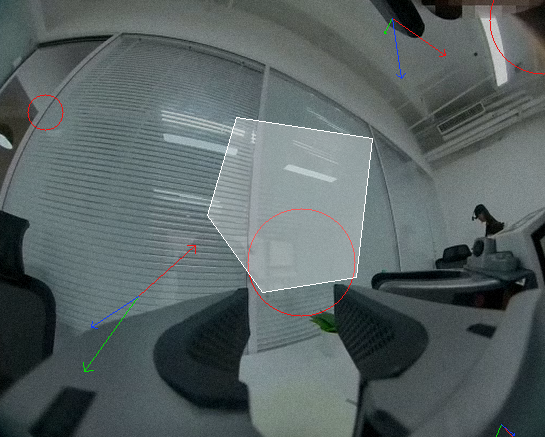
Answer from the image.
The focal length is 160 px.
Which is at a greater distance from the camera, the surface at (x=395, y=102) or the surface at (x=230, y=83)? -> The surface at (x=395, y=102)
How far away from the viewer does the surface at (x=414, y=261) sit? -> Approx. 41.7 inches
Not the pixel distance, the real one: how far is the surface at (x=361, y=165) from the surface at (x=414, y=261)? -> Approx. 36.9 inches
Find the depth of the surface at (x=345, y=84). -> Approx. 50.0 inches
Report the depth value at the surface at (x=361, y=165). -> Approx. 39.3 inches
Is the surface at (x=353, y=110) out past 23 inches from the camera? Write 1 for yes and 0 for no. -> 1
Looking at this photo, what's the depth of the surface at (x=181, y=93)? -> Approx. 23.3 inches
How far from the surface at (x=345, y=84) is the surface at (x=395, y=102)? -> Approx. 51.2 inches
